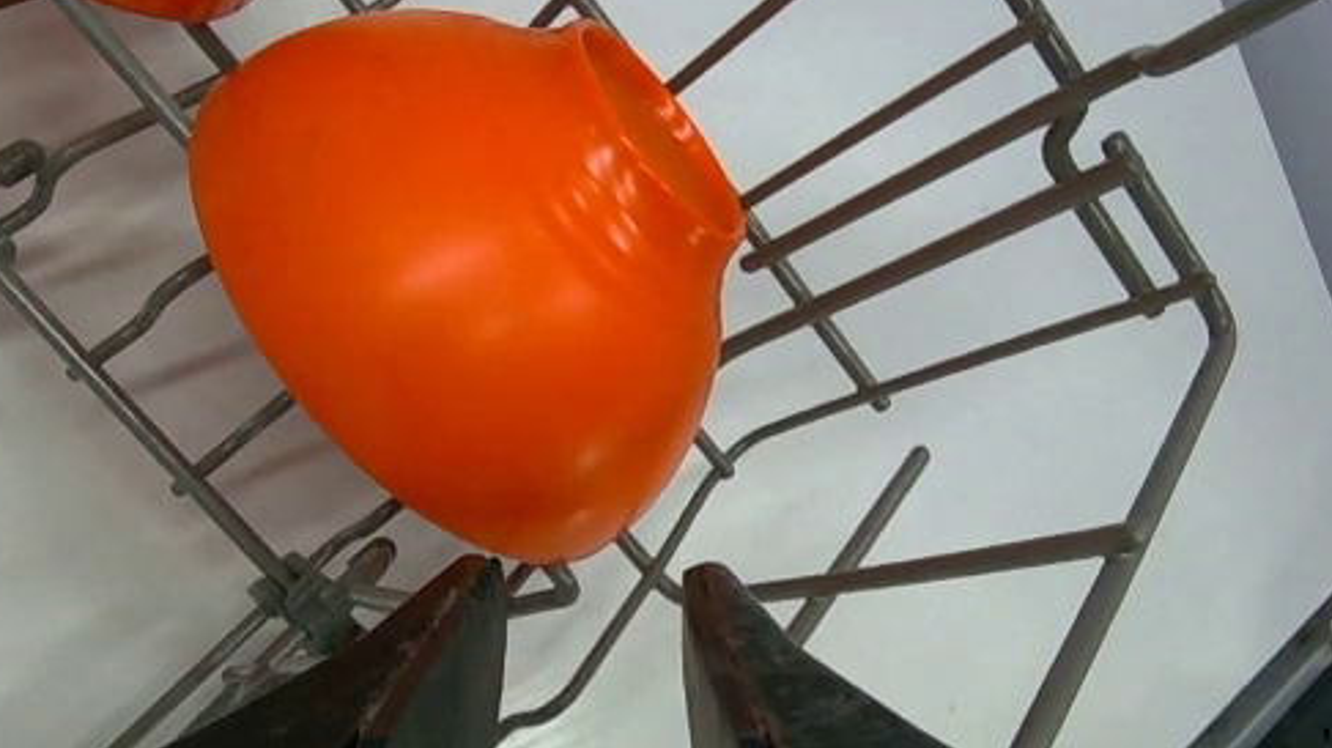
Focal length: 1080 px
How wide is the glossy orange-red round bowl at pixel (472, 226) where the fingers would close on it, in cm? Roughly 7.8cm.
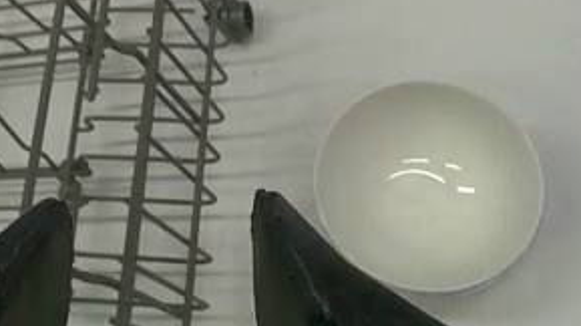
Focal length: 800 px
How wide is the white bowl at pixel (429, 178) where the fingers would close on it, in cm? Roughly 11.8cm.
